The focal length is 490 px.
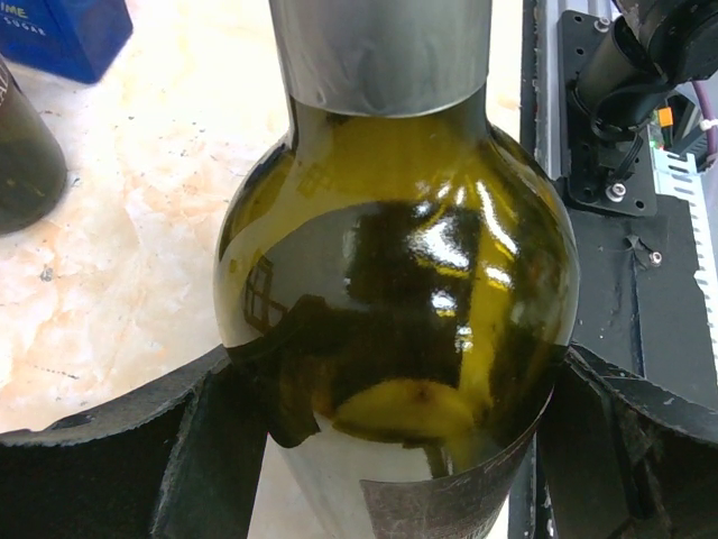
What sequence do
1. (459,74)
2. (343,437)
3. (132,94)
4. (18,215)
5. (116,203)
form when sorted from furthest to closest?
(132,94) > (116,203) > (18,215) > (343,437) > (459,74)

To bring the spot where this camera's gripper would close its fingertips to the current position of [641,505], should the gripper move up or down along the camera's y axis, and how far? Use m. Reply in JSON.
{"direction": "down", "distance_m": 0.018}

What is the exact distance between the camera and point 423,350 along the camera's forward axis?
0.08m

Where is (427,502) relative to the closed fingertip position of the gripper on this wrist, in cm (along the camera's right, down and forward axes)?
(0.1, 2.9, -5.0)

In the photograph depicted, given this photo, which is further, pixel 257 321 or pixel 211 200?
pixel 211 200

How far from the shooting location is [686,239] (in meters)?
0.33

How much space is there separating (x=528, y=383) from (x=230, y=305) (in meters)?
0.06

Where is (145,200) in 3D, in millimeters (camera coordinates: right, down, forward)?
(-125, -41, 296)

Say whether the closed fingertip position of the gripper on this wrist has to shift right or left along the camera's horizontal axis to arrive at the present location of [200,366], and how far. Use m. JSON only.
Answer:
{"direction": "left", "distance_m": 0.047}

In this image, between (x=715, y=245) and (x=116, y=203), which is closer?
(x=116, y=203)

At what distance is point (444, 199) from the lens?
0.249 feet

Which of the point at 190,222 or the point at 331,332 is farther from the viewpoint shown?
the point at 190,222

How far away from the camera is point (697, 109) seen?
0.37 metres

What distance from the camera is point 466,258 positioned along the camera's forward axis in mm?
78

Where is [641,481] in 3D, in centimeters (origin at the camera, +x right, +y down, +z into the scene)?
(4.4, 3.3, 7.2)

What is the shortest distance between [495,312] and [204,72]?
12.61 inches

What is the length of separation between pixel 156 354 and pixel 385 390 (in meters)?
0.21

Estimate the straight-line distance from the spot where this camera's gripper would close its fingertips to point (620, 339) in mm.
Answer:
213

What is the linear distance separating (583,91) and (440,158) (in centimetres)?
32.9

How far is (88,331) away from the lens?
0.862ft

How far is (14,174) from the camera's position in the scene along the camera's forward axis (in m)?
0.25

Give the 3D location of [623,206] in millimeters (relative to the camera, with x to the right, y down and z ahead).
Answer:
(187, -45, 327)

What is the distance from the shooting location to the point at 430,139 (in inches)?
2.78

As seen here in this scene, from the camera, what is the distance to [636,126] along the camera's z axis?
0.34 meters

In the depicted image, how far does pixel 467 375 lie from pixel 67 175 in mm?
294

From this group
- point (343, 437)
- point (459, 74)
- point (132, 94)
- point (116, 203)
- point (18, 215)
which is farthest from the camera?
point (132, 94)

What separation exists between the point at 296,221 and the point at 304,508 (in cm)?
20.5
